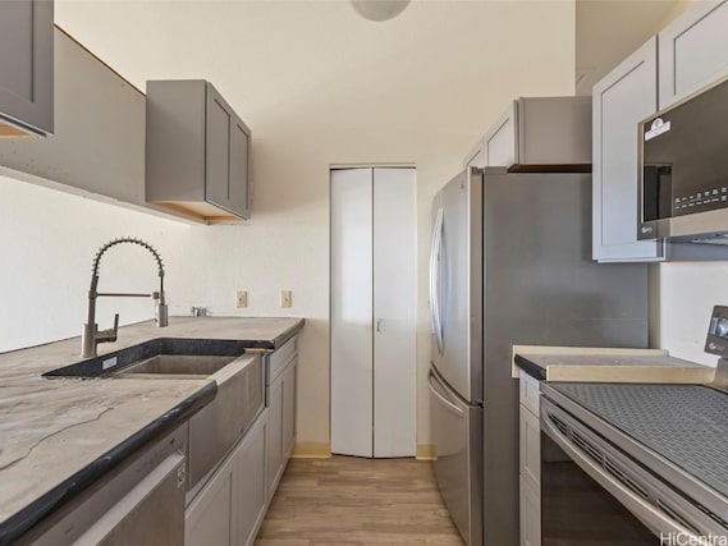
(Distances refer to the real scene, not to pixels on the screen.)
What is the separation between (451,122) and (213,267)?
1.94 meters

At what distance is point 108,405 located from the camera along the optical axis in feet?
2.99

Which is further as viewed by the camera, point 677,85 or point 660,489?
point 677,85

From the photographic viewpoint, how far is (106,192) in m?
1.62

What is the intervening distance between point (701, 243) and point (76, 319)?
11.1ft

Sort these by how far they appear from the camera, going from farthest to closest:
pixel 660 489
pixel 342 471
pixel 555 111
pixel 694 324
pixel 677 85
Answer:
pixel 342 471 > pixel 555 111 > pixel 694 324 > pixel 677 85 > pixel 660 489

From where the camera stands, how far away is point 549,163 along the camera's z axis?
1924 millimetres

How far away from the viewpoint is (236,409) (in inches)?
56.6

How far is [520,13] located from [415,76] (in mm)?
778

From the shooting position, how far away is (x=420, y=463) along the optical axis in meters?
2.68

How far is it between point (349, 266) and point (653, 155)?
1.89 metres

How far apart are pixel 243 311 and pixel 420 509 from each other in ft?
5.41

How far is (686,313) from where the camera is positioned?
1.61 metres

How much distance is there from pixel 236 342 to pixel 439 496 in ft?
4.82

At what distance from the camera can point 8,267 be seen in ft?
8.44

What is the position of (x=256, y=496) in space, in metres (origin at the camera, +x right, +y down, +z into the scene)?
(-0.48, 1.00, 1.77)

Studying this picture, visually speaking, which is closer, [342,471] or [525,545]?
[525,545]

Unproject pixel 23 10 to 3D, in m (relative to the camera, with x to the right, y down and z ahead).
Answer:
(-0.81, -0.62, 0.93)

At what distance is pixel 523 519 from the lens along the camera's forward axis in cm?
162

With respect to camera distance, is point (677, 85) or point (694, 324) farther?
point (694, 324)

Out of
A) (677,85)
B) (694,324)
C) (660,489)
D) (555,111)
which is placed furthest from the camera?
(555,111)

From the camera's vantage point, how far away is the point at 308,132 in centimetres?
280

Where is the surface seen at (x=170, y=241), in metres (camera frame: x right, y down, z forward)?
(-1.35, -0.22, 2.76)
